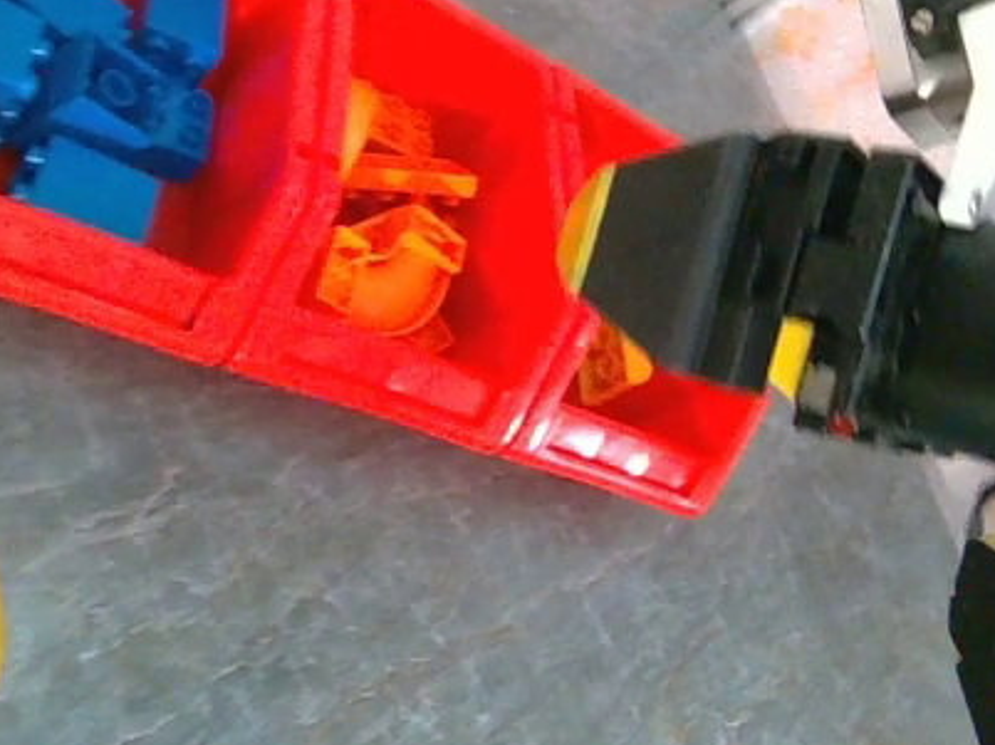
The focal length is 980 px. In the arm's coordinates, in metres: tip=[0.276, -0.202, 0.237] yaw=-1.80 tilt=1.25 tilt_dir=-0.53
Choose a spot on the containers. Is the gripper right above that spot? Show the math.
Containers: pixel (28, 266)
Spot straight below the gripper: left of the image
Offset right in the image ≈ -0.013 m (measured parallel to the ground, though from here the point appears right of the landing spot)
Offset up in the image ≈ 0.143 m
Image right, in the arm's axes = (cos(yaw), sin(yaw)) = (cos(-1.80), sin(-1.80)) = (-0.227, -0.974)
Image up, in the arm's axes = (-sin(yaw), cos(yaw)) = (0.974, -0.227)
Move = offset right · image right + offset up · image up = -0.013 · (-0.227, -0.974) + 0.143 · (0.974, -0.227) = (0.142, -0.020) m
New position = tip + move = (0.276, -0.202) + (0.142, -0.020) = (0.418, -0.222) m
Distance to move = √(0.142² + (-0.020)²) = 0.143 m
Lined up (within 0.02 m)? 0.143 ≥ 0.02, so no
